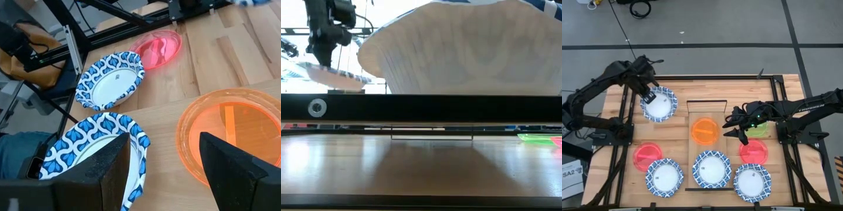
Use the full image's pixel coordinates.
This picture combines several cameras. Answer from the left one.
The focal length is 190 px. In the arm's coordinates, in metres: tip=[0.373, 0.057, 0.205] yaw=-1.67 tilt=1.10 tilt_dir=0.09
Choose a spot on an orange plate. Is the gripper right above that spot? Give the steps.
Orange plate: pixel (238, 136)
Going straight down, the gripper lands at: (205, 206)
Offset right in the image ≈ 0.062 m
Offset up in the image ≈ 0.082 m
Image right, in the arm's axes = (cos(yaw), sin(yaw)) = (cos(-1.67), sin(-1.67)) = (-0.099, -0.995)
Image up, in the arm's axes = (-sin(yaw), cos(yaw)) = (0.995, -0.099)
Move = offset right × image right + offset up × image up = 0.062 × (-0.099, -0.995) + 0.082 × (0.995, -0.099) = (0.075, -0.070) m
New position = tip + move = (0.373, 0.057) + (0.075, -0.070) = (0.448, -0.013) m
Distance to move = √(0.075² + (-0.070)²) = 0.103 m
Lined up (within 0.02 m)? 0.103 ≥ 0.02, so no
